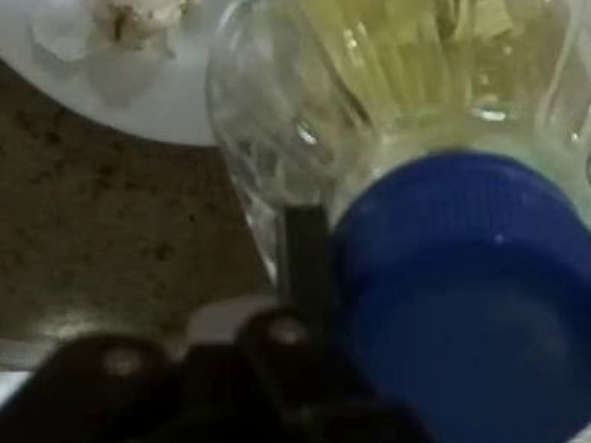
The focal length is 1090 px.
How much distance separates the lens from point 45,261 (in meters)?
0.528

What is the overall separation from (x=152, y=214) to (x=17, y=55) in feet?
0.323

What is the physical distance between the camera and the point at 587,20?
0.203 meters

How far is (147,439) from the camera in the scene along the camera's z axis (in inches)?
4.51

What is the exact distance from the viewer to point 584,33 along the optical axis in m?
0.201

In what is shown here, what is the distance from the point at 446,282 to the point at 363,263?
0.040 ft

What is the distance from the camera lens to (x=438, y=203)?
0.156 m

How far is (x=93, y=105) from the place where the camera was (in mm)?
466

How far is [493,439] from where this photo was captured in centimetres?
16.1

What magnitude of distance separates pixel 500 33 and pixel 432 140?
0.027 meters

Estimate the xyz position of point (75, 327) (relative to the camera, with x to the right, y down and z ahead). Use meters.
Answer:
(-0.110, 0.052, 0.545)

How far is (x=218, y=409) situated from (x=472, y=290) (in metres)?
0.045

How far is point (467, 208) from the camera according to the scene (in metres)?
0.154

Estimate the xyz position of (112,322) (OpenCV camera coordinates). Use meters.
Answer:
(-0.090, 0.050, 0.540)

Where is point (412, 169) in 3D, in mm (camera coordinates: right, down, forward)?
(17, -8, 165)

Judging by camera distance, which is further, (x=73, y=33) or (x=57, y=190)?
(x=57, y=190)

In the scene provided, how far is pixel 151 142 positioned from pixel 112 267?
0.071 metres

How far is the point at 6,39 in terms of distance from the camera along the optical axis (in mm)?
455
